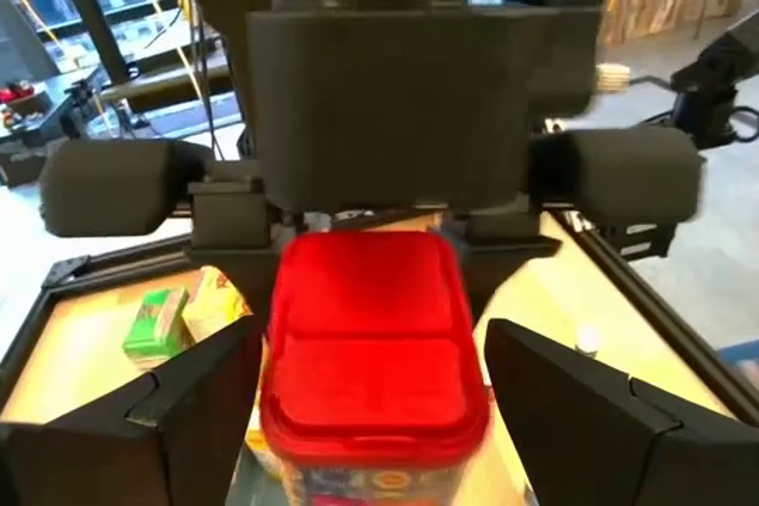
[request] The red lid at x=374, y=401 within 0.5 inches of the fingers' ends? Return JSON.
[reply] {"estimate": false}
